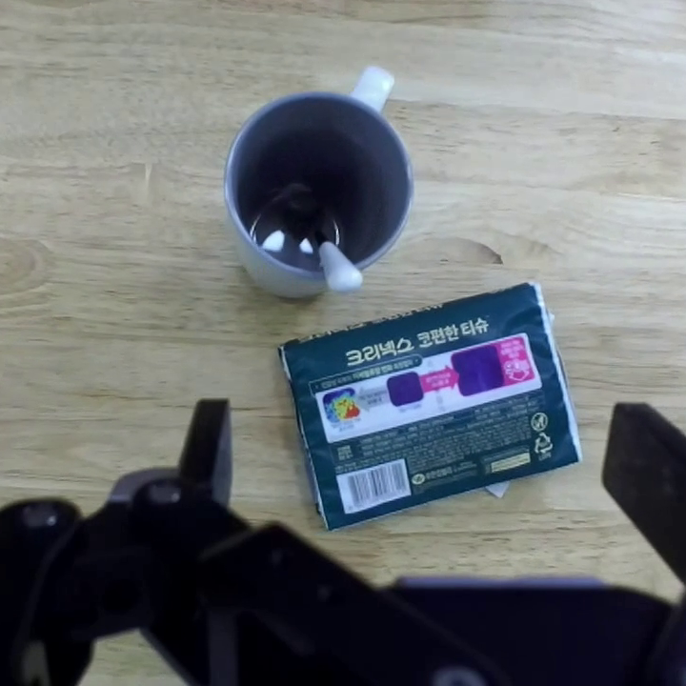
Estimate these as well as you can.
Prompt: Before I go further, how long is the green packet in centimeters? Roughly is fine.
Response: 16 cm.

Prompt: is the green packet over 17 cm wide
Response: No.

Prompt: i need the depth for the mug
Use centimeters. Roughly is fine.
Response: 37 cm.

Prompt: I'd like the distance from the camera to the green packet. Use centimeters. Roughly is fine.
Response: 40 cm.

